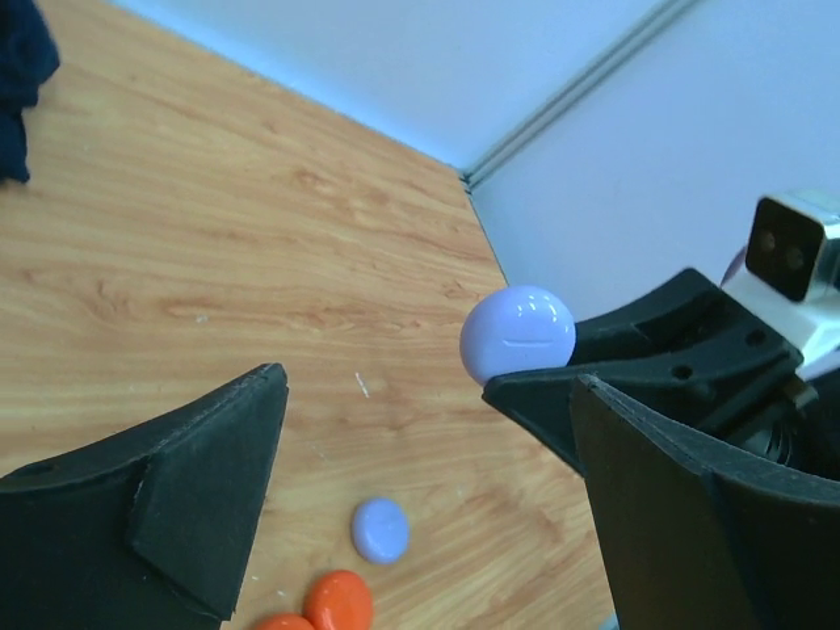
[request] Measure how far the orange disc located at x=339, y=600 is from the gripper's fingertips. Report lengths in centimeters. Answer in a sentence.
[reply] The separation between the fingertips and the orange disc located at x=339, y=600 measures 25.9 cm.
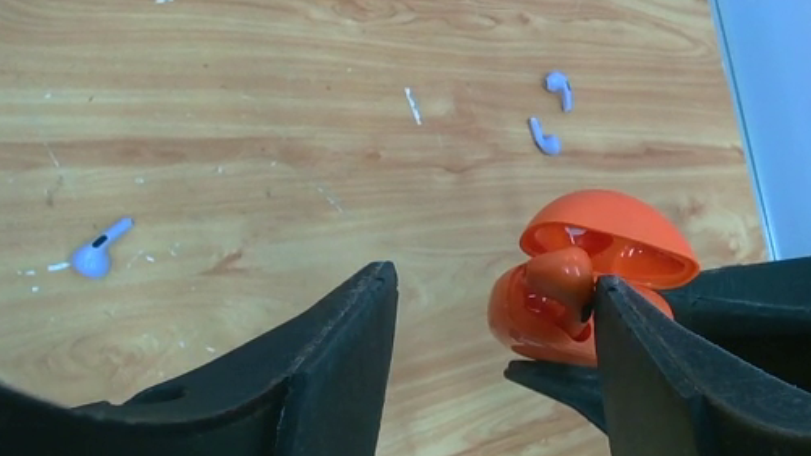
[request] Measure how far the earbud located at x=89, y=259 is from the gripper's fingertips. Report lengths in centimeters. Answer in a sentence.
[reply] The separation between the fingertips and the earbud located at x=89, y=259 measures 23.5 cm.
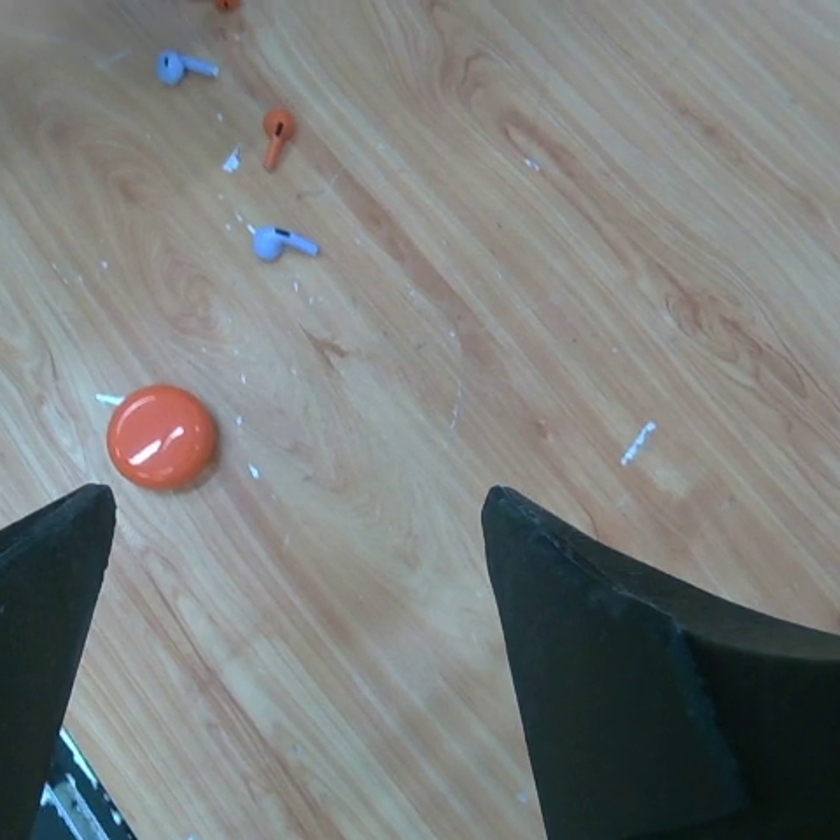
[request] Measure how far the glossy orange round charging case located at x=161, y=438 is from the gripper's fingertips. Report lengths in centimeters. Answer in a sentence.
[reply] The separation between the fingertips and the glossy orange round charging case located at x=161, y=438 measures 17.7 cm.
